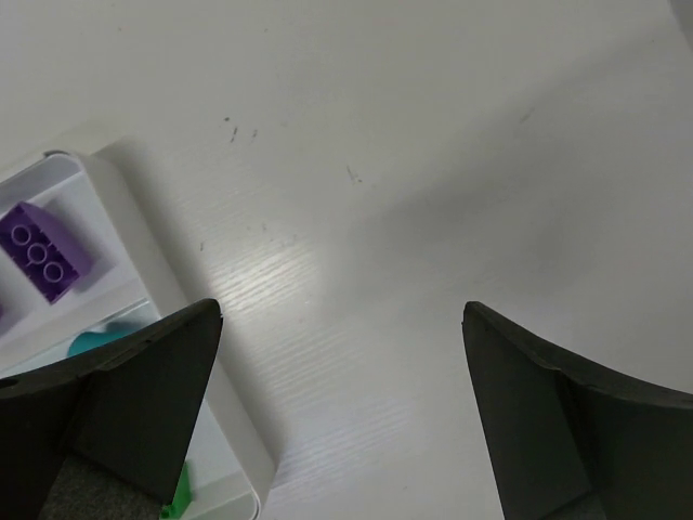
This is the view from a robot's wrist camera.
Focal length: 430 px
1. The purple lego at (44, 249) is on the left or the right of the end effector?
Easy: left.
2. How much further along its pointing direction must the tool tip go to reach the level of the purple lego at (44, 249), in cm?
Around 9.8 cm forward.
